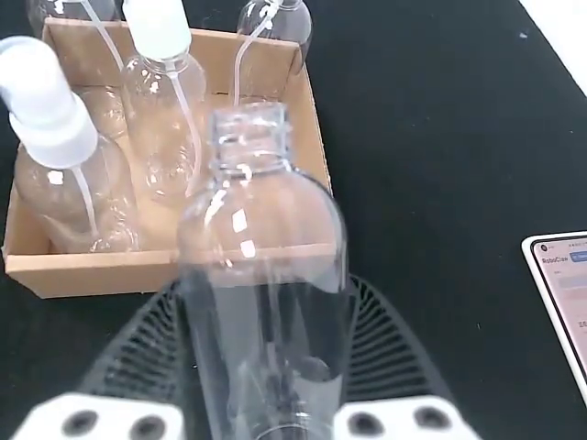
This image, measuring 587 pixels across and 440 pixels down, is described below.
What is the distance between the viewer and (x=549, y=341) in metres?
0.278

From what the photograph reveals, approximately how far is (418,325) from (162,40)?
21.6 centimetres

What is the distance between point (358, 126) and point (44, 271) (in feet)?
0.767

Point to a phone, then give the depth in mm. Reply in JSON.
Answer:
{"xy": [559, 293], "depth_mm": 293}

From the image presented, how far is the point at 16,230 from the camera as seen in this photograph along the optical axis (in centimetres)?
18.9

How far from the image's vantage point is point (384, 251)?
282 mm

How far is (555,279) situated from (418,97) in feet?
0.573

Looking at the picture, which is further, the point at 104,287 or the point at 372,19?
the point at 372,19

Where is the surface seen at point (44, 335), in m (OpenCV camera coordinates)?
(-0.127, 0.062, 0.218)

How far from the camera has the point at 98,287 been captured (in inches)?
8.59

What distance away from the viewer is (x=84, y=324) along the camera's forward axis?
224 mm

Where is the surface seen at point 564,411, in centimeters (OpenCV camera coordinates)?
(17.3, 12.2, 25.9)

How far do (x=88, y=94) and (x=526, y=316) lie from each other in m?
0.331

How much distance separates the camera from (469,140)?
34.3 cm

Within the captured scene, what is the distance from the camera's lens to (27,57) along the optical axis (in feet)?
0.397

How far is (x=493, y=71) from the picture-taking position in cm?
39.0

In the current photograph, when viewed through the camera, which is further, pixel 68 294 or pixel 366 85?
pixel 366 85

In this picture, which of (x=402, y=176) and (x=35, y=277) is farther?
(x=402, y=176)

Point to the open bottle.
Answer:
(261, 238)
